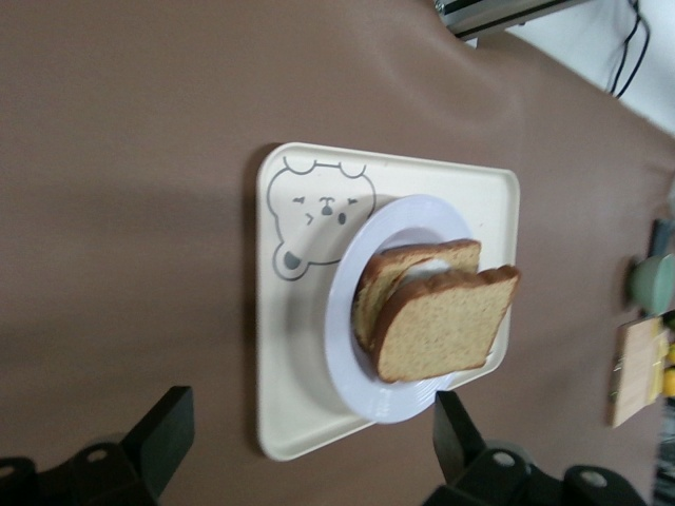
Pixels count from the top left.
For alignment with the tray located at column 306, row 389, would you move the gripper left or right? left
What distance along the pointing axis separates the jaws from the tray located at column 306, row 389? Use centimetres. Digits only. 19.8
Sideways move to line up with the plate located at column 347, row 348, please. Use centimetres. 1.6 to the right
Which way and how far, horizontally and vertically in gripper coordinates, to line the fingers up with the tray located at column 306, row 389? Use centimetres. 2.1 to the left; 7.4 down
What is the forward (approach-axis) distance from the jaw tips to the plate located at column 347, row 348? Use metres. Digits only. 0.190
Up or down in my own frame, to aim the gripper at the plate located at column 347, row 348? down
